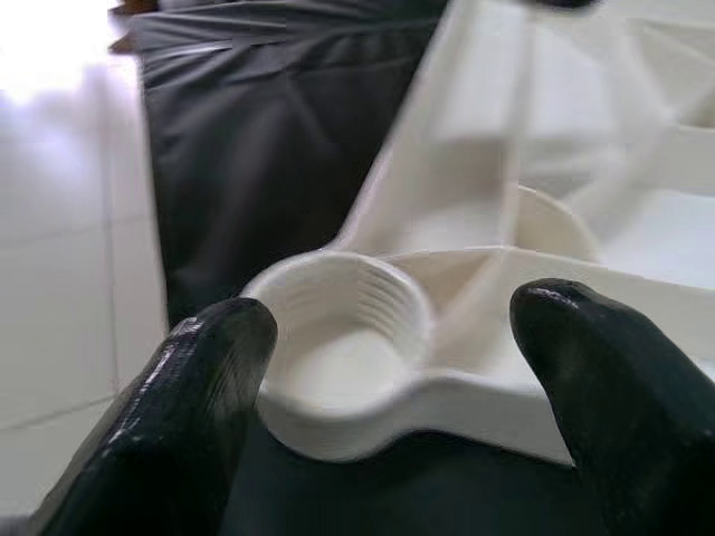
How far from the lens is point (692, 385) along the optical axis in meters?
0.061

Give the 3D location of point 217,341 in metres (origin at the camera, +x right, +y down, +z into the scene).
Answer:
(-0.024, 0.014, 0.075)

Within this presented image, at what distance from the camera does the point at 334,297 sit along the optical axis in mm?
145

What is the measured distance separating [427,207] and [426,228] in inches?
0.58

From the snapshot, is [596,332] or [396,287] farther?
[396,287]

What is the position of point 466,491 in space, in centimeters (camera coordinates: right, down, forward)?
(2.7, 5.7, 11.0)

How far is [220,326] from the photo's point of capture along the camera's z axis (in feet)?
0.260

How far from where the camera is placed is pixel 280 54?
34.4cm

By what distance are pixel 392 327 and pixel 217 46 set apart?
309 millimetres

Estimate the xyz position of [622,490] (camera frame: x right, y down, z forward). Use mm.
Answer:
(39, 34, 65)

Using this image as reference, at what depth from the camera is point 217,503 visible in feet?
0.221

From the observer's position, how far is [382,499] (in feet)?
0.356

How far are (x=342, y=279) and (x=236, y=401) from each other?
7.1 cm

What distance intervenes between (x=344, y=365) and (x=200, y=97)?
22.7cm

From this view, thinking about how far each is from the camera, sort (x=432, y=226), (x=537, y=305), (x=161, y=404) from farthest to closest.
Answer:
(x=432, y=226) → (x=537, y=305) → (x=161, y=404)

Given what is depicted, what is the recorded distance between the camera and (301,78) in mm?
310

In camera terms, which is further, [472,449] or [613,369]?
[472,449]

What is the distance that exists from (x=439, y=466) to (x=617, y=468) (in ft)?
0.186

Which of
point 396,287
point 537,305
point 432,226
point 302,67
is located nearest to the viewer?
point 537,305

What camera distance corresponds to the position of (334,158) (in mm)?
230

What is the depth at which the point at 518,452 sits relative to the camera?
11.8 cm

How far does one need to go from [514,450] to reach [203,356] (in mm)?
89

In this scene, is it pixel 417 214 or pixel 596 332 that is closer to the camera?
pixel 596 332
